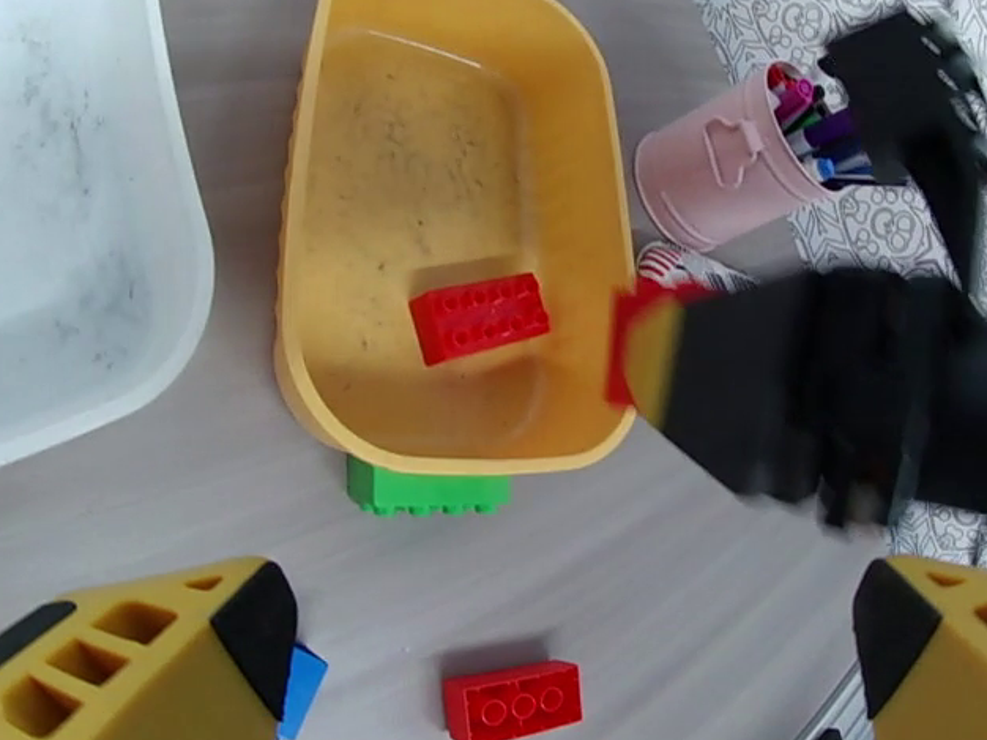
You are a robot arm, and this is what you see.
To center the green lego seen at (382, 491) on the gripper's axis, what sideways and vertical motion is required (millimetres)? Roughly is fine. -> Go 67 mm to the left and 94 mm down.
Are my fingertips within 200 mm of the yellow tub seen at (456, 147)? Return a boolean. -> false
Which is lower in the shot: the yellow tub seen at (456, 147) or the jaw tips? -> In the shot, the jaw tips appear lower than the yellow tub seen at (456, 147).
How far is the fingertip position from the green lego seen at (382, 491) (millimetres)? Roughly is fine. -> Distance is 169 mm.
